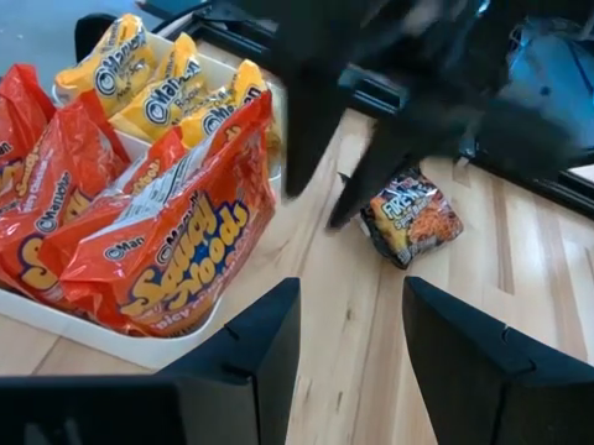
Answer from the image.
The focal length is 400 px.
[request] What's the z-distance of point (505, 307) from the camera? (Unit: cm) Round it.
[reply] approximately 44 cm
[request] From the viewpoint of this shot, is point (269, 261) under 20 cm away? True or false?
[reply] false
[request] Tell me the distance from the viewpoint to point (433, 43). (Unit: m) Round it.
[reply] approximately 0.16 m
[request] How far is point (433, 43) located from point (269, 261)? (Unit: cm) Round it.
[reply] approximately 26 cm
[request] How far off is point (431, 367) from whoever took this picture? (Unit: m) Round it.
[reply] approximately 0.08 m
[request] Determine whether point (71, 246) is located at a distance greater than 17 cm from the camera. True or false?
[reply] true
